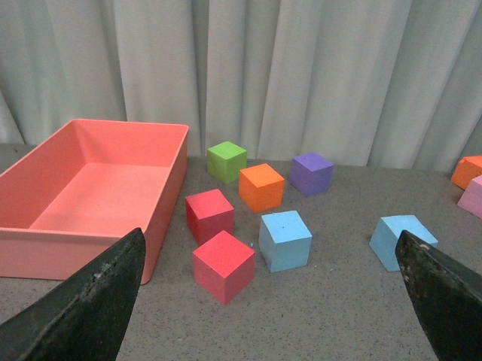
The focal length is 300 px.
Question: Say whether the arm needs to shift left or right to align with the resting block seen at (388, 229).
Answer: Right.

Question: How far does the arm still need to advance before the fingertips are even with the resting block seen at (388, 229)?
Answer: 27.7 cm.

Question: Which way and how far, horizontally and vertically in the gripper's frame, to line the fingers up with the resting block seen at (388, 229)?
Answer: 21.3 cm right / 21.5 cm down.

